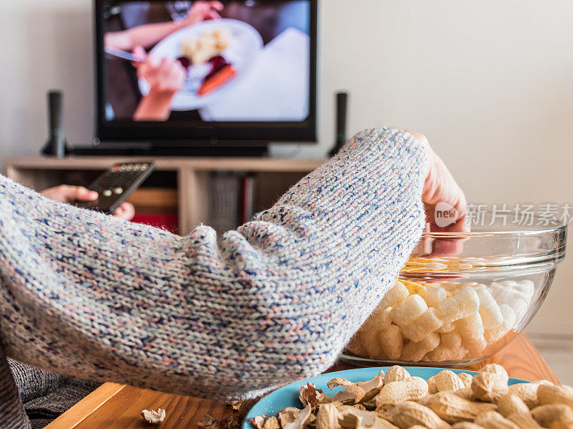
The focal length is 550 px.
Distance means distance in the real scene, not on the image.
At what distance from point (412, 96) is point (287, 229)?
193cm

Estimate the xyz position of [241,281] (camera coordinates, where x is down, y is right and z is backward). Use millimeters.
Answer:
(41, -27, -333)

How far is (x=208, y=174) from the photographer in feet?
7.12

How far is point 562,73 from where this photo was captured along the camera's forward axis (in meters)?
2.08

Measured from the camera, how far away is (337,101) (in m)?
2.05

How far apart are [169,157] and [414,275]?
1743mm

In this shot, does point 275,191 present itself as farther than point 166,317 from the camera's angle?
Yes

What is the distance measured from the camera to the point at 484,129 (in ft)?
7.03

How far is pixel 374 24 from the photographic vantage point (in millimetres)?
2185

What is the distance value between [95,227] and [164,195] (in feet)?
5.91

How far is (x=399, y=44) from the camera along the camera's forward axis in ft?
7.15

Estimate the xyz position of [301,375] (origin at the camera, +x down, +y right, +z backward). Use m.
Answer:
(0.10, 0.01, -0.35)

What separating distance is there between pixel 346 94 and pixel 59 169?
49.7 inches

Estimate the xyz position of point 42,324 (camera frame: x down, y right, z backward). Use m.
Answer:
(0.07, -0.15, -0.33)

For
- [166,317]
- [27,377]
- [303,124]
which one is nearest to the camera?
[166,317]

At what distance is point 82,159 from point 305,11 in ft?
3.31

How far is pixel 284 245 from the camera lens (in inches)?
14.1

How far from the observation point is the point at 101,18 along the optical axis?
2.18 meters

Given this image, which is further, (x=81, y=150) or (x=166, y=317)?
(x=81, y=150)

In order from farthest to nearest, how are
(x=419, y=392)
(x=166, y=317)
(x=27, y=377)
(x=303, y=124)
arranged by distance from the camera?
(x=303, y=124), (x=27, y=377), (x=419, y=392), (x=166, y=317)

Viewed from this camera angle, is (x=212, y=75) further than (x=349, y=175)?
Yes

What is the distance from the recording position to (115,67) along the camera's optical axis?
2.21 metres

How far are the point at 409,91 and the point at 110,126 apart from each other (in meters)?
1.22
